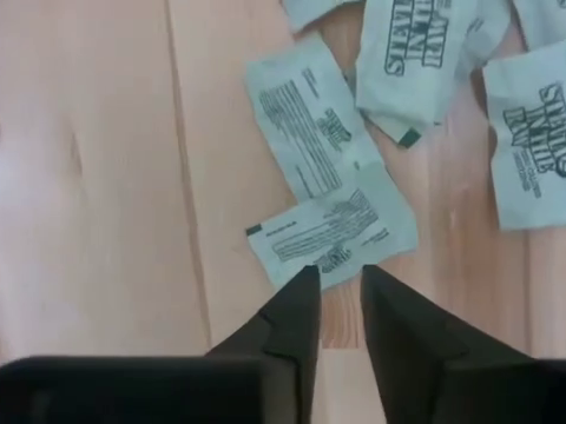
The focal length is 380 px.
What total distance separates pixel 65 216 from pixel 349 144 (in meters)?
0.115

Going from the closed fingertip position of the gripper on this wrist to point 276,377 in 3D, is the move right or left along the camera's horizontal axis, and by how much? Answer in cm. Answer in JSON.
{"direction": "left", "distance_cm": 1.7}

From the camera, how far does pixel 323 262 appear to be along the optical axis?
0.143 meters

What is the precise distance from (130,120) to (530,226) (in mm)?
149

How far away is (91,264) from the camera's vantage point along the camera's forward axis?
0.515 feet

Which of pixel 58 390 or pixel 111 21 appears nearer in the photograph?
pixel 58 390

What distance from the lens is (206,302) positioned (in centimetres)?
15.1

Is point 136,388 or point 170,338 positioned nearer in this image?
point 136,388

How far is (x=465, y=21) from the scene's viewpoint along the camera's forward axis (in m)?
0.121

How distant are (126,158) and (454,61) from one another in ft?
0.400

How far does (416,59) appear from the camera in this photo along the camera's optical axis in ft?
0.405

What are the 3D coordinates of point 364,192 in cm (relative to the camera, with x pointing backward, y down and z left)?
(-13.7, -0.7, -3.0)

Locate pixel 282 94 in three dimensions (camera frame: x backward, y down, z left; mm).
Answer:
(-136, -42, 0)

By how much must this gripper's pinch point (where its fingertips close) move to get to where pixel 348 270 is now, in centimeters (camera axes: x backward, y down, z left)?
(-3.4, 0.3, -0.8)

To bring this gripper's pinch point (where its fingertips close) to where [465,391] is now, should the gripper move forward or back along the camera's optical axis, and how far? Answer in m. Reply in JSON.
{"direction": "back", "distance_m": 0.058}

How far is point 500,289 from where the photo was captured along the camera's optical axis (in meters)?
0.135

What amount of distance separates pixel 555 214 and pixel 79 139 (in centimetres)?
17.6

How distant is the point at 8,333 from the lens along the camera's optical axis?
0.544 ft

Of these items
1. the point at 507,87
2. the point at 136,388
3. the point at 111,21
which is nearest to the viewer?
the point at 136,388

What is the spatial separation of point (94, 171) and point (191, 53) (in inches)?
2.30

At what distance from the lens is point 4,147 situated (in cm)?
15.6

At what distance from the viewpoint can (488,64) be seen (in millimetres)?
124

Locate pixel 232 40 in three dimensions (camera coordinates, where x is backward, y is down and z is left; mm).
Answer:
(-139, -62, 18)

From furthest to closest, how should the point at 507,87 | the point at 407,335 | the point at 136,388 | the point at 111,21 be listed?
the point at 111,21
the point at 507,87
the point at 407,335
the point at 136,388

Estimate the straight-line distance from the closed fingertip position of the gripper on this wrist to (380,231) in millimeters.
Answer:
38

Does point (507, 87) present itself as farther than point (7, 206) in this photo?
No

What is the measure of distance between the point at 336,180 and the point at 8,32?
0.447 ft
